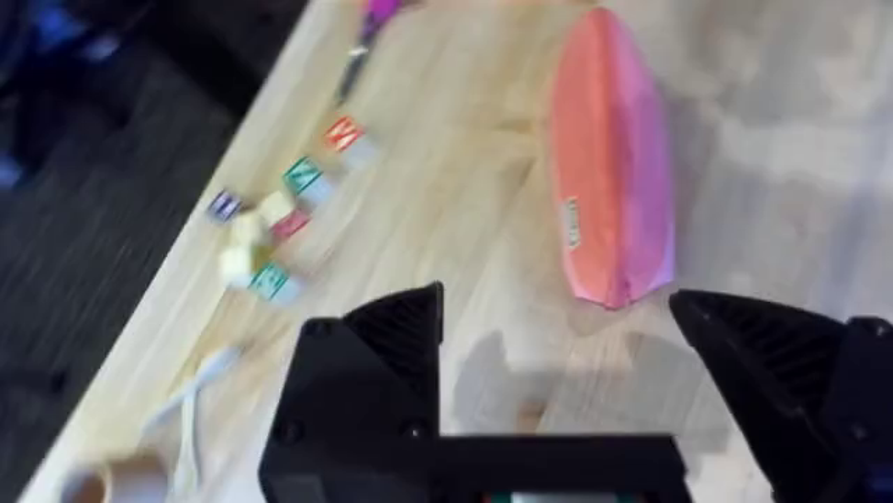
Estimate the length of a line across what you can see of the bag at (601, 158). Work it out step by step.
Physical span ≈ 7.9 cm
Edges: (554, 163), (667, 153)
Span in pixels = sqrt((667 - 554)^2 + (163 - 153)^2) = 113 px
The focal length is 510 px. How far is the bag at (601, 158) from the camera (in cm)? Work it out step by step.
Distance from the camera = focal length * physical span / span in pixels = 510 * 7.9 / 113 = 35.7 cm
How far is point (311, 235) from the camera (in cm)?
48.8
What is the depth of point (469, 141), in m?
0.473
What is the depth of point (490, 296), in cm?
42.5
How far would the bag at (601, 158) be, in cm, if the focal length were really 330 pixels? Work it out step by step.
Distance from the camera = focal length * physical span / span in pixels = 330 * 7.9 / 113 = 23.1 cm
